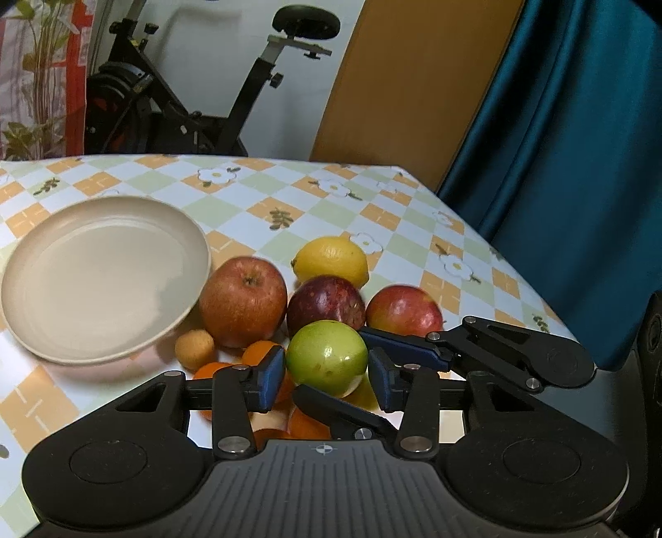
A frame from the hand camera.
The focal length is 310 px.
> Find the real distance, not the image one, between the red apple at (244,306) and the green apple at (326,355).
Around 7.2 cm.
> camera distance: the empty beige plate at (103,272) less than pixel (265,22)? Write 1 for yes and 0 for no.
1
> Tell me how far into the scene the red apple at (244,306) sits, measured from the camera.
That's 18.9 cm.
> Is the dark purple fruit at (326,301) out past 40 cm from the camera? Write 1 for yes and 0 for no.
0
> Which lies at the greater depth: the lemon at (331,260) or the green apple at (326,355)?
That's the lemon.
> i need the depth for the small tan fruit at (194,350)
Roughly 18.2 cm from the viewpoint.
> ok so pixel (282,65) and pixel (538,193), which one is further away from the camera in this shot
I'd go with pixel (282,65).
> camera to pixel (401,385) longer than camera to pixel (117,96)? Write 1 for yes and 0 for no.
0
